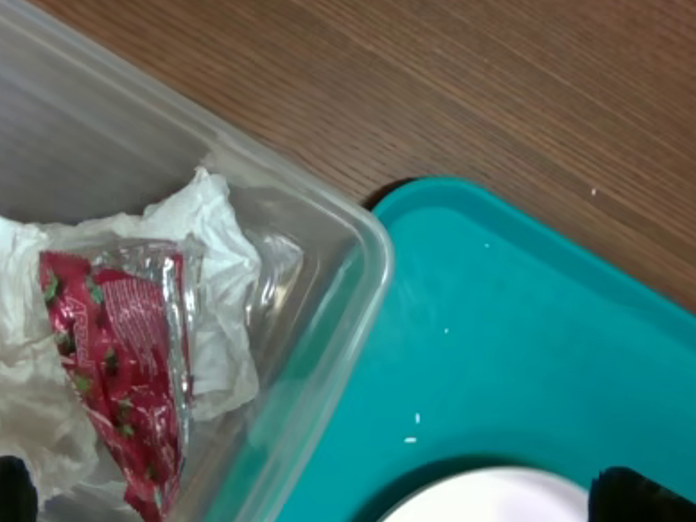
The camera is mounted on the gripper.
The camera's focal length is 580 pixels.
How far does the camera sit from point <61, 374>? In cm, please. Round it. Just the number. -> 25
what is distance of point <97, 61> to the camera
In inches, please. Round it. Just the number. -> 11
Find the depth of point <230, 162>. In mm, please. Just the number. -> 288
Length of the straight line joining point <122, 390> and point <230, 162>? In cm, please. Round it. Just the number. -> 12
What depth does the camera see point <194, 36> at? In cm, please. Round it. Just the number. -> 30
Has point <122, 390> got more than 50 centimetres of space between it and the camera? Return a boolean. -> False
